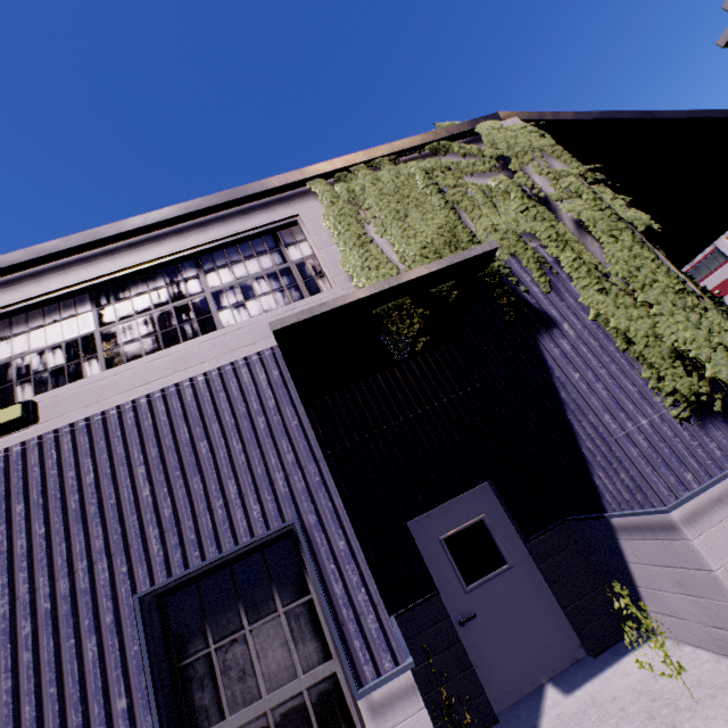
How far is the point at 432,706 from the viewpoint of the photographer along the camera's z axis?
4277mm

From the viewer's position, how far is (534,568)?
5.39 metres

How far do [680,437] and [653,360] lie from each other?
908 mm

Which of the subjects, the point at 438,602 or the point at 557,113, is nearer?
the point at 438,602

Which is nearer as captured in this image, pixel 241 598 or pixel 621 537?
pixel 241 598

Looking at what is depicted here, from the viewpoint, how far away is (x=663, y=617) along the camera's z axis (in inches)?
173

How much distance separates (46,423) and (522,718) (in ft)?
21.5

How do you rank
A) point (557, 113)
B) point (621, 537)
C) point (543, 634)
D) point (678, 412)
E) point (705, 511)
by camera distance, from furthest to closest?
point (557, 113) → point (543, 634) → point (621, 537) → point (678, 412) → point (705, 511)

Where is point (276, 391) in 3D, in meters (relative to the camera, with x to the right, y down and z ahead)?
(-1.01, 0.32, 4.24)

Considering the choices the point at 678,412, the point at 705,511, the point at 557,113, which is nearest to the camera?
the point at 705,511

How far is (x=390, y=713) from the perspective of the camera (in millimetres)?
3021

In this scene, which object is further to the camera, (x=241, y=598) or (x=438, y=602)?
(x=438, y=602)

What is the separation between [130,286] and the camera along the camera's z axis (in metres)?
5.05

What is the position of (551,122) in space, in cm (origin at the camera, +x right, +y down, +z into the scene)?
(330, -426, 641)

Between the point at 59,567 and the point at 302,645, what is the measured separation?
7.91ft

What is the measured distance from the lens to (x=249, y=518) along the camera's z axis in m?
3.66

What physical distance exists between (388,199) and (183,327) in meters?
3.48

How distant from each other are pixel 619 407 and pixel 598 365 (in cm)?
54

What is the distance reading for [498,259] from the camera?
5082 mm

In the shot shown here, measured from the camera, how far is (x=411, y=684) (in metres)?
3.11

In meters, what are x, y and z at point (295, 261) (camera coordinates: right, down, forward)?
(-1.00, -1.49, 5.28)

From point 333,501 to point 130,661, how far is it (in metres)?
2.16

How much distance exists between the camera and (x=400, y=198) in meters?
5.56
